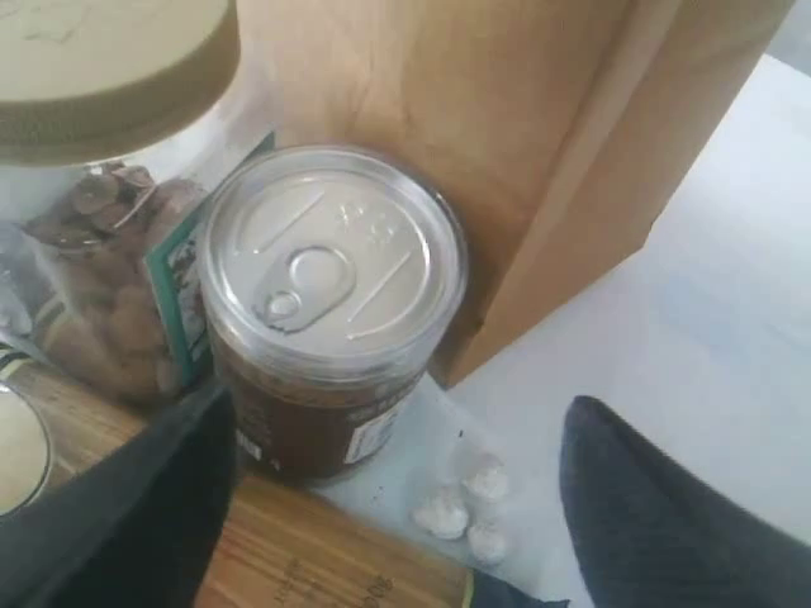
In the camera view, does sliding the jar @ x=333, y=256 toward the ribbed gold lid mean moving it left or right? left
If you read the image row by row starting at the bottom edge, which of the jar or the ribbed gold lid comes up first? the jar
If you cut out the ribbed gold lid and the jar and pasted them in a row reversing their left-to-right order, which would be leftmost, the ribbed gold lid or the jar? the jar
